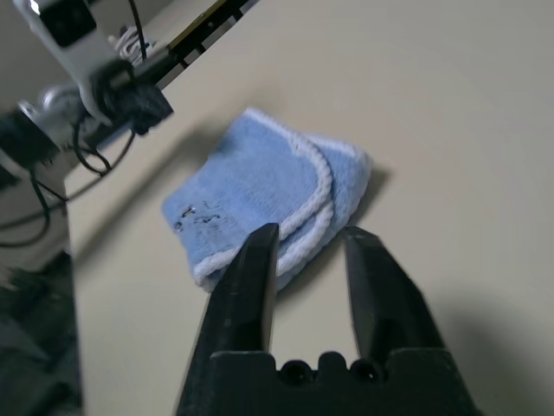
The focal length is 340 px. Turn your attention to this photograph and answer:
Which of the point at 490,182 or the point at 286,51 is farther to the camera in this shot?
the point at 286,51

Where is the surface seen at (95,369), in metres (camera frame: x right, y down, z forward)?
(-0.134, 0.123, 0.258)

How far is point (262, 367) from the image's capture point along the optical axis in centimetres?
6.4

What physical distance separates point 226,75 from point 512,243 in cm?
44.1

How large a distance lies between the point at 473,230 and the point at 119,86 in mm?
319

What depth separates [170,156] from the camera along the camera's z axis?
428mm

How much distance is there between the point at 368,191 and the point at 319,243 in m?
0.05

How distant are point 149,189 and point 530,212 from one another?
1.181 ft

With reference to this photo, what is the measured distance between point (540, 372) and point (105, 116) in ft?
1.24

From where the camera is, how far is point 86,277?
13.81 inches

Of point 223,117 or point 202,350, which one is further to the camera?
point 223,117

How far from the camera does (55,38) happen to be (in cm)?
28.9

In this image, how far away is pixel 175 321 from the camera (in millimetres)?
247

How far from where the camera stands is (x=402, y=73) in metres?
0.29

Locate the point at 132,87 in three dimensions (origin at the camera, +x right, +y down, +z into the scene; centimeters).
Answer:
(-13.6, -11.8, 33.1)

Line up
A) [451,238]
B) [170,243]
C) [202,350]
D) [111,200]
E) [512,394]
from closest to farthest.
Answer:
[202,350] → [512,394] → [451,238] → [170,243] → [111,200]

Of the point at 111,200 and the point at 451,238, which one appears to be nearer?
the point at 451,238

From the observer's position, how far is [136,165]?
465 mm

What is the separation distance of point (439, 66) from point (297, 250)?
19.6 centimetres

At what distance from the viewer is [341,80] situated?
1.097 ft

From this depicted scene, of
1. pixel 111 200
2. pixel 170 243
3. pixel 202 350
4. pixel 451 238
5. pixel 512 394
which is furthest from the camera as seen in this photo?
pixel 111 200

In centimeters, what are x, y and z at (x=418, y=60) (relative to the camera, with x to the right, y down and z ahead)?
(12.6, -12.7, 29.1)

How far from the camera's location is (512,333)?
0.14 m
